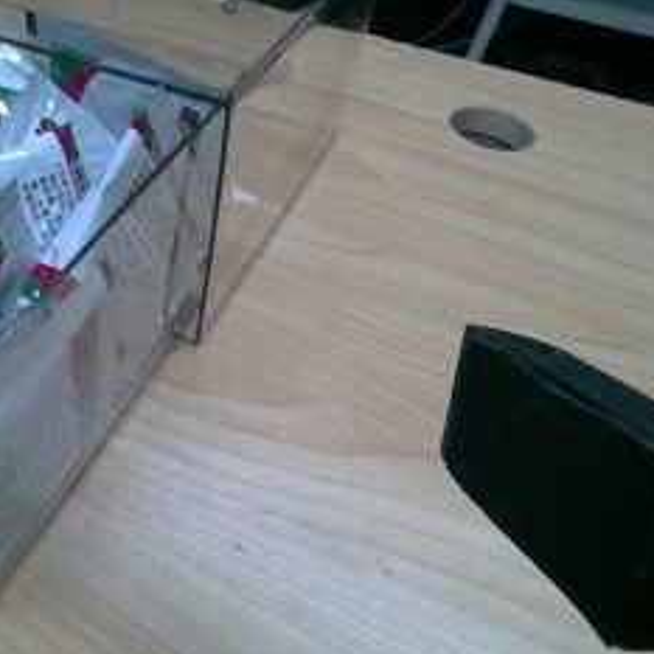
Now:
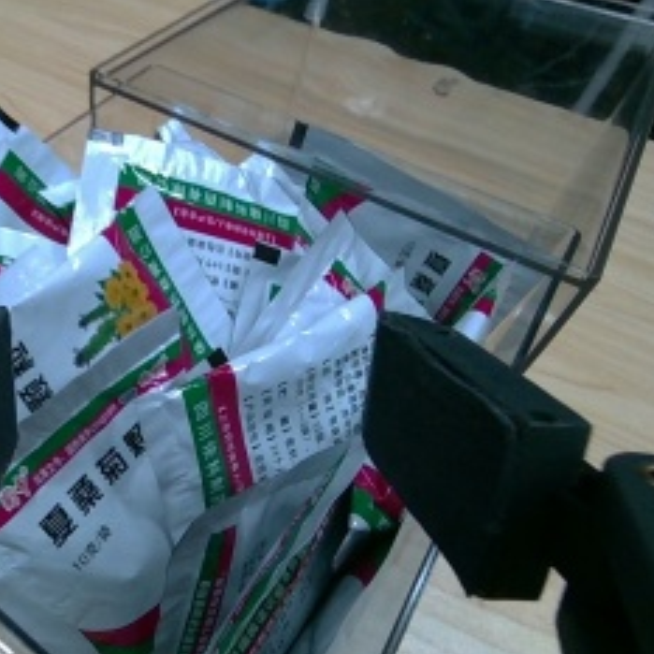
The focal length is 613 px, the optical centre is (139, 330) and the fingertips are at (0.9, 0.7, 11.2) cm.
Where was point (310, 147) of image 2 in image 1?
[45, 32]
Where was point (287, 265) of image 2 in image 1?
[3, 123]
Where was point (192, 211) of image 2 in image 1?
out of view
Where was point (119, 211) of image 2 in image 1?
out of view
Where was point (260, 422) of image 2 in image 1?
out of view
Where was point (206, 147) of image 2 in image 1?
out of view
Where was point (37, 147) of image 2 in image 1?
out of view
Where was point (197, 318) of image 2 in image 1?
out of view
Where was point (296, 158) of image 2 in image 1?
[33, 41]
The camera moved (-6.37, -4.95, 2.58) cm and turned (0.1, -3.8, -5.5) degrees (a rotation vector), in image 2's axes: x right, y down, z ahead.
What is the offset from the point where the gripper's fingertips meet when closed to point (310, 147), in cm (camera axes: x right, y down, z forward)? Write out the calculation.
Match in image 1: (45, 32)
Lens distortion: small
Corrected for the turn = (45, 32) rotated by (-0.1, 3.8, 5.5) degrees = (115, 30)
Shift in x = 115 - 310 = -195 px
Pixels from centre = 115 - 139 = -24 px
Depth = (focal length * move right - pixels from centre * move ahead) / shift = (613 * (-6.37) - (-24) * 2.58) / (-195) = (-3904.81 - (-61.92)) / (-195) = -3842.89 / (-195) = 19.7 cm
Right of the camera = (x - centre x) * depth / focal length = (310 - 139) * 19.7 / 613 = 5.5 cm
Down from the camera = (y - centre y) * depth / focal length = (147 - 330) * 19.7 / 613 = -5.9 cm
From the fingertips = (right, down, depth) - fingertips = (5.5, -5.9, 19.7) - (0.9, 0.7, 11.2) = (4.6, -6.6, 8.5) cm
Would closing now pinch that exact spot? no
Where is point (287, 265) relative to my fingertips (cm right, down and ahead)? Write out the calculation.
Match in image 1: (3, 123)
Lens distortion: small
Corrected for the turn = (3, 123) rotated by (-0.1, 3.8, 5.5) degrees = (65, 117)
Shift in x = 65 - 287 = -222 px
Pixels from centre = 65 - 139 = -74 px
Depth = (focal length * move right - pixels from centre * move ahead) / shift = (613 * (-6.37) - (-74) * 2.58) / (-222) = (-3904.81 - (-190.92)) / (-222) = -3713.89 / (-222) = 16.7 cm
Right of the camera = (x - centre x) * depth / focal length = (287 - 139) * 16.7 / 613 = 4.0 cm
Down from the camera = (y - centre y) * depth / focal length = (265 - 330) * 16.7 / 613 = -1.8 cm
From the fingertips = (right, down, depth) - fingertips = (4.0, -1.8, 16.7) - (0.9, 0.7, 11.2) = (3.1, -2.5, 5.5) cm
Would closing now pinch that exact spot? no
